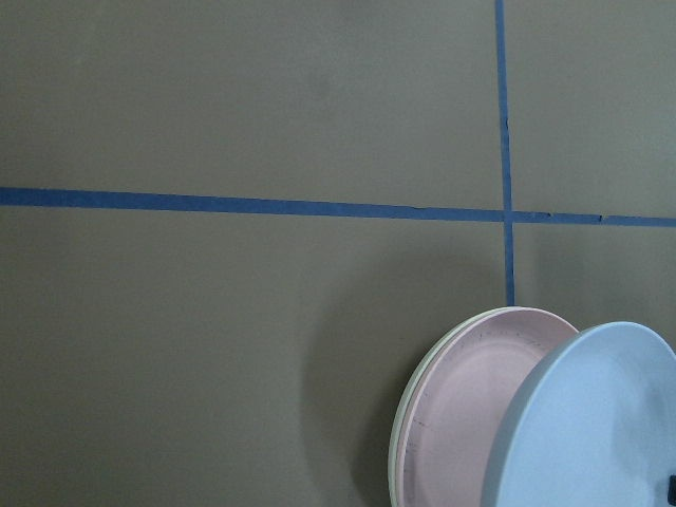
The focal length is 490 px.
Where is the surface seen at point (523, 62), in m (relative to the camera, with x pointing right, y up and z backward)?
(0.167, 0.175, -0.443)

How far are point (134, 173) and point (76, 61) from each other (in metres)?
0.07

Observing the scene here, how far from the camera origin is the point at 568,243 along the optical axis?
0.46 metres

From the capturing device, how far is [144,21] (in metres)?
0.30

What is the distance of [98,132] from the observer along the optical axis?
0.29 meters

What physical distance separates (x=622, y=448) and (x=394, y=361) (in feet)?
0.54

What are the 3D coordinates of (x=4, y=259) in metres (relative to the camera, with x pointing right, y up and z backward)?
(-0.181, -0.002, -0.266)

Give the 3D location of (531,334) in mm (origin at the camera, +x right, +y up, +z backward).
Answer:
(161, -65, -409)

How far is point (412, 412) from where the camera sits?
334mm

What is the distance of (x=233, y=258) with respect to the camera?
1.048ft

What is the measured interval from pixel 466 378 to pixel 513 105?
0.24m

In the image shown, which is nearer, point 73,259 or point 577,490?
point 73,259

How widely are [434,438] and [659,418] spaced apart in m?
0.16

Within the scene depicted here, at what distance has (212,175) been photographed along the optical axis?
31.6 cm

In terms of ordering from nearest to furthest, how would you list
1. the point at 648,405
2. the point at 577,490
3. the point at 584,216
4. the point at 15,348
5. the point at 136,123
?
the point at 15,348 → the point at 136,123 → the point at 577,490 → the point at 648,405 → the point at 584,216

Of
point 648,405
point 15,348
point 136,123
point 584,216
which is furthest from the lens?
point 584,216

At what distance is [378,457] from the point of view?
0.36 meters

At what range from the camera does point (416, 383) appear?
34.6 centimetres

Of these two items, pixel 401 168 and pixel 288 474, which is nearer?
pixel 288 474

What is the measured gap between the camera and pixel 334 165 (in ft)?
1.16

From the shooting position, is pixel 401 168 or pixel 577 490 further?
pixel 401 168

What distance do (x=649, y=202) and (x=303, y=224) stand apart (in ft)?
1.30

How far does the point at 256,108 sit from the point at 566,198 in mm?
304
